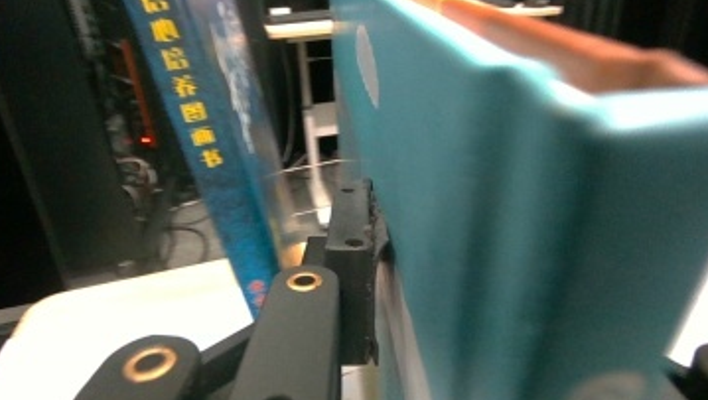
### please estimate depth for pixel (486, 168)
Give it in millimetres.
51 mm

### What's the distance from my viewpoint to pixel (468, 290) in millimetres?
59 mm

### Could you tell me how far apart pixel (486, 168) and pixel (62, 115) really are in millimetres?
1424 mm

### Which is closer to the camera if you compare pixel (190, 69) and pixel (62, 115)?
pixel (190, 69)

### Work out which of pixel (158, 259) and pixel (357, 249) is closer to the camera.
pixel (357, 249)

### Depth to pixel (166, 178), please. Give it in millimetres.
1868 mm

